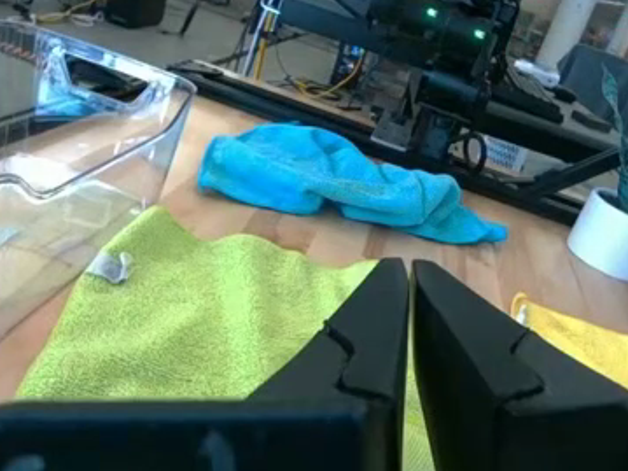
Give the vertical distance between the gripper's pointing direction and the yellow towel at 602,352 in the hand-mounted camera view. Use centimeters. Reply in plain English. Around 18 cm down, I think.
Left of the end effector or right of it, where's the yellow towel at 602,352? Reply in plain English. Looks like right.
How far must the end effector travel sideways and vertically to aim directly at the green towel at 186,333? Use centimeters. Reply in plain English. Jog 10 cm left and 11 cm down.
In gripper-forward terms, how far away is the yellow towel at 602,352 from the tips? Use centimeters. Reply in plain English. The yellow towel at 602,352 is 22 cm ahead.
